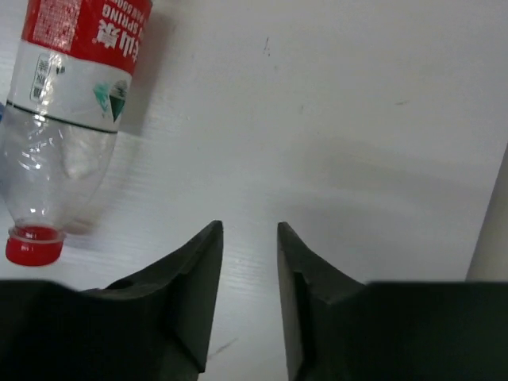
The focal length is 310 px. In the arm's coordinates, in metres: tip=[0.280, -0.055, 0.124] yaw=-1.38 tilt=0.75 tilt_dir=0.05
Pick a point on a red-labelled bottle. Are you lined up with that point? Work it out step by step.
Red-labelled bottle: pixel (67, 104)
Going straight down, the gripper lands at: (237, 194)
Offset right in the image ~ -0.100 m
Offset up in the image ~ 0.063 m
Image right, in the arm's axes = (cos(yaw), sin(yaw)) = (cos(-1.38), sin(-1.38)) = (0.190, -0.982)
Image up, in the arm's axes = (-sin(yaw), cos(yaw)) = (0.982, 0.190)
Move = offset right * image right + offset up * image up = -0.100 * (0.190, -0.982) + 0.063 * (0.982, 0.190) = (0.043, 0.110) m
Goal = tip + move = (0.280, -0.055) + (0.043, 0.110) = (0.323, 0.055) m
Distance to move = sqrt(0.043**2 + 0.110**2) = 0.118 m
Lined up (within 0.02 m)? 0.118 >= 0.02, so no
